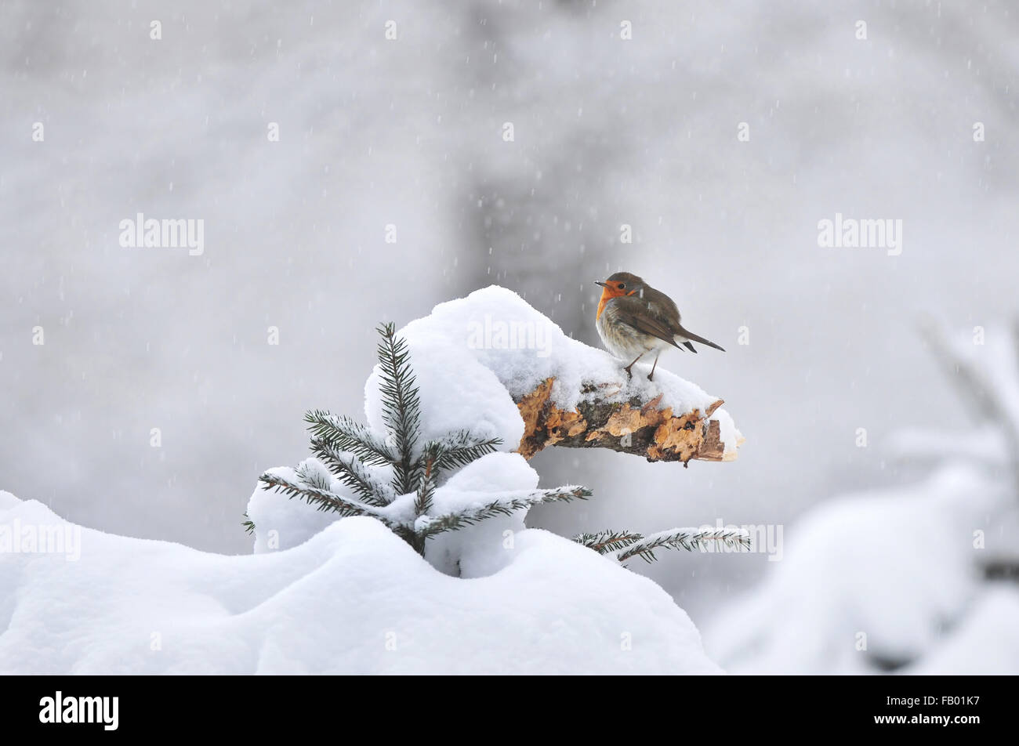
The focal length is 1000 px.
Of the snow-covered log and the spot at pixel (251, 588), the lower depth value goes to the spot at pixel (251, 588).
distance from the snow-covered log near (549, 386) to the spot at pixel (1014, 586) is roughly 432 millimetres
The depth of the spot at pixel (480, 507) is 635 millimetres.
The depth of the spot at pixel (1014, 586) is 851 millimetres.
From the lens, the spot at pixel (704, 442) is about 969 millimetres away.
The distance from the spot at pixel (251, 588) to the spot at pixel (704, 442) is 512 millimetres.
